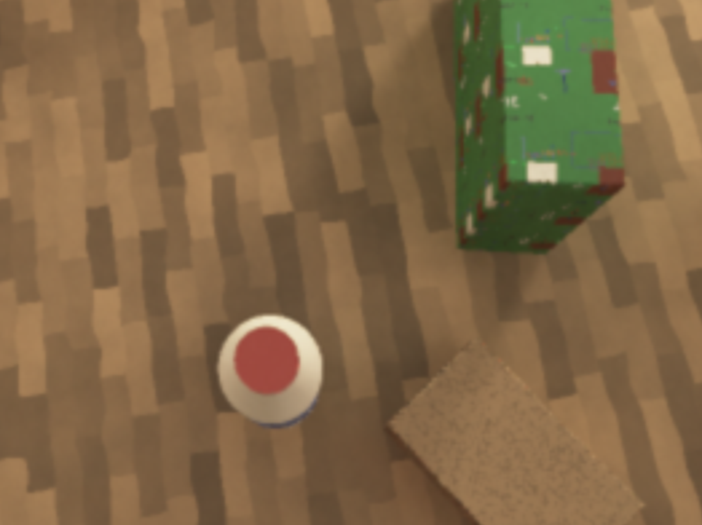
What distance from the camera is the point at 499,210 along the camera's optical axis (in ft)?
1.62

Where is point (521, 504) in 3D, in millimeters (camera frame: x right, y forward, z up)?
(87, 523, -125)

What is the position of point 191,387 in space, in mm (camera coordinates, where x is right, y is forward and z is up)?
(-98, 567, -75)

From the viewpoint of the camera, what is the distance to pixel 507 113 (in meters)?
0.45

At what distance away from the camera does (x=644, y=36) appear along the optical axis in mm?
627

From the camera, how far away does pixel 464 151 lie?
1.855ft

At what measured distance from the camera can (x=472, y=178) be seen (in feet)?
1.75

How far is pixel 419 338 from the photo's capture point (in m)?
0.58

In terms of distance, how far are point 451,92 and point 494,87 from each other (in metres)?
0.14

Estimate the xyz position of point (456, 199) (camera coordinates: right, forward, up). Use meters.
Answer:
(0.066, 0.593, 0.042)

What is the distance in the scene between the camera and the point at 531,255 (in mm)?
593

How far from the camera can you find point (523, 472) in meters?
0.53

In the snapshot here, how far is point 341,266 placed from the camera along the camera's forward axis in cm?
58.6
